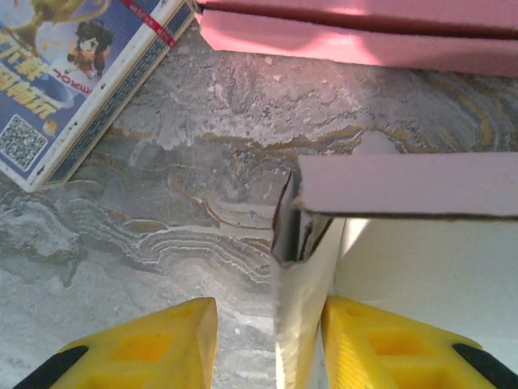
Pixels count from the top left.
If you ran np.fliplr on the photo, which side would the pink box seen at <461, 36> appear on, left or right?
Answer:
Left.
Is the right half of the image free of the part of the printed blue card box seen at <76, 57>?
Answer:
Yes.
